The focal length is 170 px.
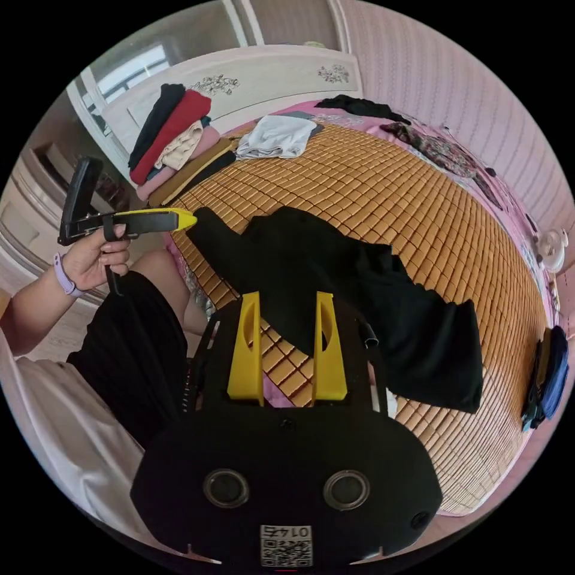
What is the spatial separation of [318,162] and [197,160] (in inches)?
13.23

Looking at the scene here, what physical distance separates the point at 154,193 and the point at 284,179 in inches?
15.33

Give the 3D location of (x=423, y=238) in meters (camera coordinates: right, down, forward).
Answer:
(0.256, -0.101, 0.249)

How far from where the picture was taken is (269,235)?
0.868ft

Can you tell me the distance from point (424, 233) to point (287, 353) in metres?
0.332

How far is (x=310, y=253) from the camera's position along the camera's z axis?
0.821ft

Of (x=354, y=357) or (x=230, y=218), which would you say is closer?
(x=354, y=357)

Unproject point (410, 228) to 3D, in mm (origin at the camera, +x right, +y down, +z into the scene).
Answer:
(232, -121, 257)

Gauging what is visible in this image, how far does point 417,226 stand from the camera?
25.7cm

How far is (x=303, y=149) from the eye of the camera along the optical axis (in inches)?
14.44

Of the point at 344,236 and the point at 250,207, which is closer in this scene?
the point at 344,236

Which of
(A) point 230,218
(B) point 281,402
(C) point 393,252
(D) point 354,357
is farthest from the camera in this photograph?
(A) point 230,218

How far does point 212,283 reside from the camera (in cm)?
26.8

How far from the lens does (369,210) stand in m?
0.281

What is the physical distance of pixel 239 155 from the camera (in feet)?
1.325

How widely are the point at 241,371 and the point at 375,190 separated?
405 millimetres

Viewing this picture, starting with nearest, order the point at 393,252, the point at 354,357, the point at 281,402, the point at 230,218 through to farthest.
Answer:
1. the point at 354,357
2. the point at 281,402
3. the point at 393,252
4. the point at 230,218

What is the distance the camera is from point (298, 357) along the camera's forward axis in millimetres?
204

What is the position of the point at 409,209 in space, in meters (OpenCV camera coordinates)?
(0.254, -0.173, 0.271)

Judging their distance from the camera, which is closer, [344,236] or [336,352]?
[336,352]

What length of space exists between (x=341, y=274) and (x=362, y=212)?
0.153 metres

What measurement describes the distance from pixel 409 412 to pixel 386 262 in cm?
21.2

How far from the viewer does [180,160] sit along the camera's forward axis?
0.312 metres
